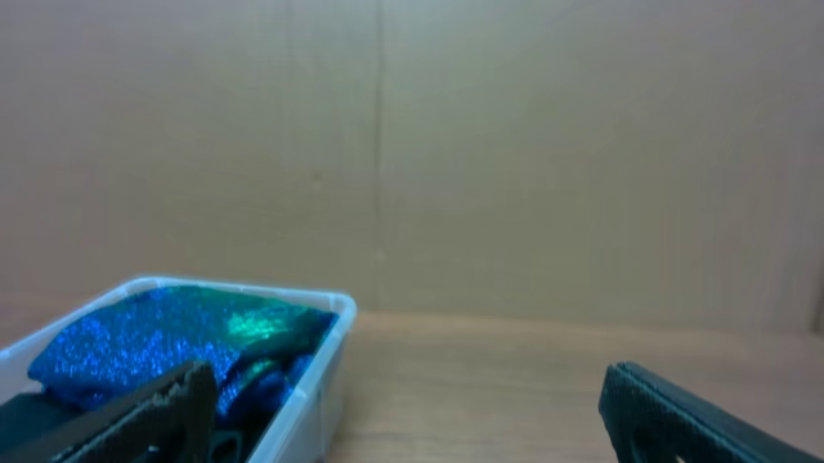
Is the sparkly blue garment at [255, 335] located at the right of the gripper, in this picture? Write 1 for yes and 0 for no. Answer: 0
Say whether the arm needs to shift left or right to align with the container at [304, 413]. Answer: Left
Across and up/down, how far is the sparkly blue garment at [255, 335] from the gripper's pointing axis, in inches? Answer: Left: 5.0 inches, then down: 5.9 inches
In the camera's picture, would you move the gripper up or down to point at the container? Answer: Down
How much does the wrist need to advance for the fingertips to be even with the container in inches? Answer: Approximately 6.1 inches
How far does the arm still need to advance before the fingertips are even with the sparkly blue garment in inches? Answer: Approximately 8.0 inches
